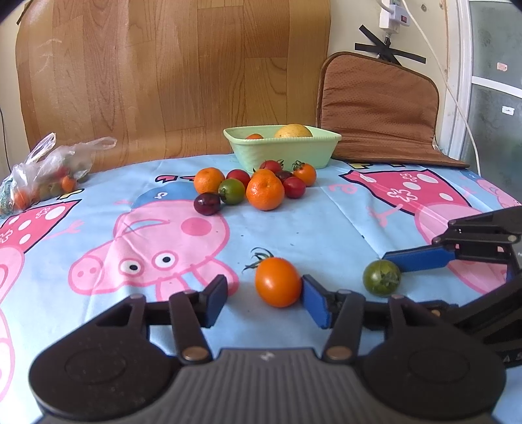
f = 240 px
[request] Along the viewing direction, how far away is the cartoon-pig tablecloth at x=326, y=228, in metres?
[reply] 0.227 metres, roughly.
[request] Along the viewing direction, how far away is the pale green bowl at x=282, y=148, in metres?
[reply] 0.329 metres, roughly.
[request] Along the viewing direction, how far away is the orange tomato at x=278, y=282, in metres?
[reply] 0.138 metres, roughly.
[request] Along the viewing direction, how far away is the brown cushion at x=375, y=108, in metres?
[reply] 0.492 metres, roughly.
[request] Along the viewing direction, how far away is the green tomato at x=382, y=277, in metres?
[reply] 0.146 metres, roughly.
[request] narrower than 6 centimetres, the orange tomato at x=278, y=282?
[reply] Yep.
